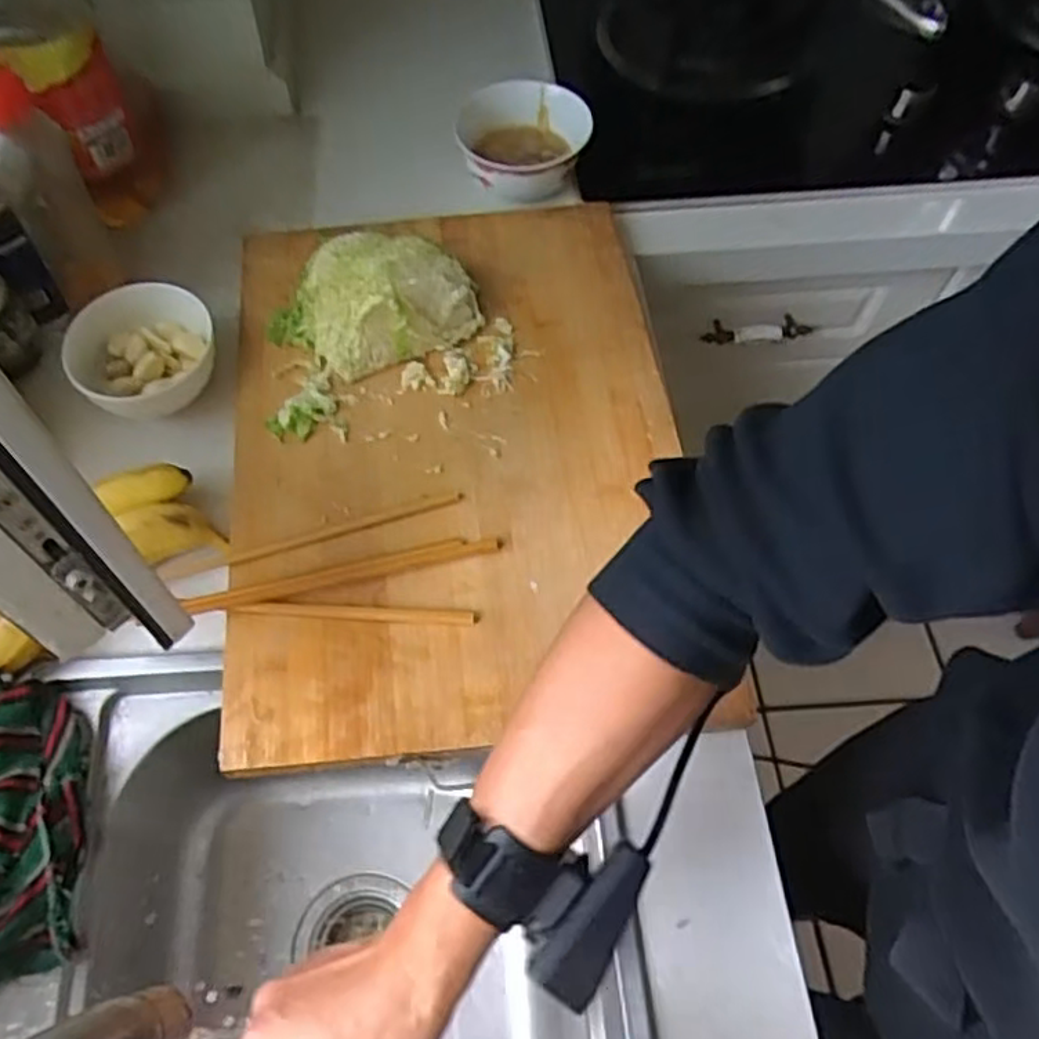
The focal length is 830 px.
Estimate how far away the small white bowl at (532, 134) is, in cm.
77.3
